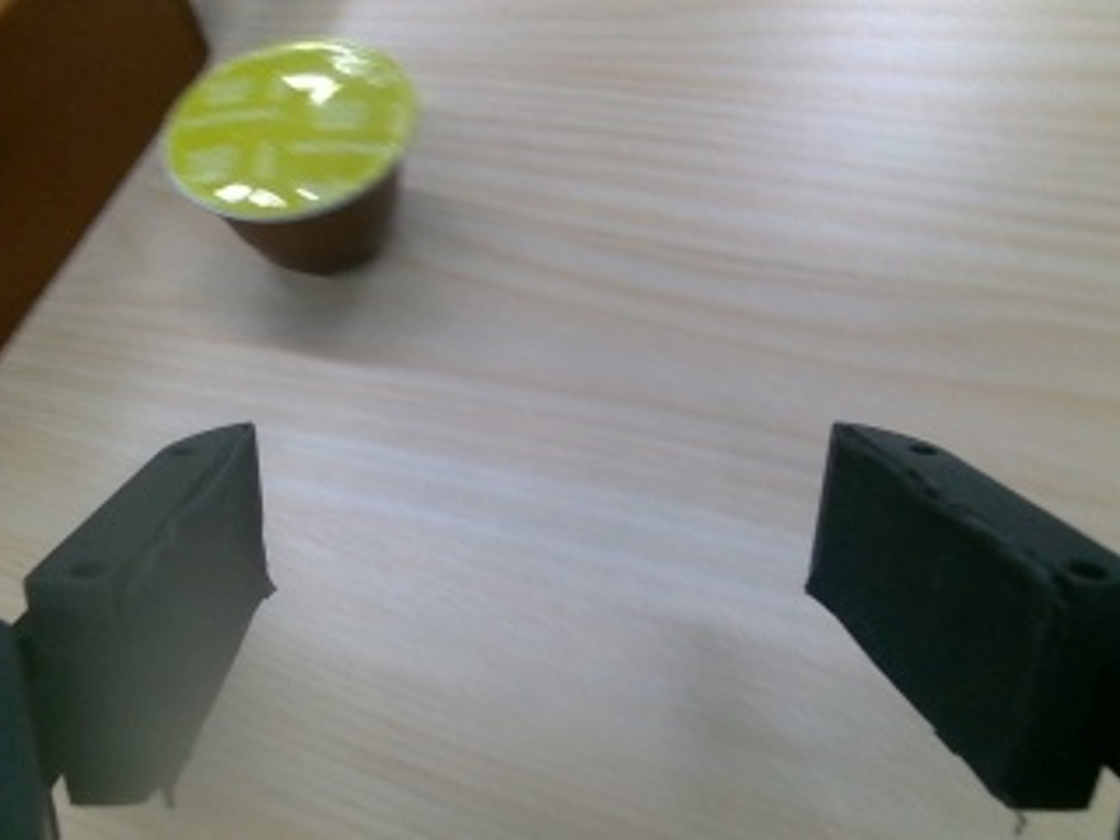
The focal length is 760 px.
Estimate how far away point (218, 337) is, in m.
0.178
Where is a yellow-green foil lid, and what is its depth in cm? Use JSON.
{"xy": [288, 127], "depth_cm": 15.5}
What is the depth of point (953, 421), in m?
0.153
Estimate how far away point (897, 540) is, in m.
0.082
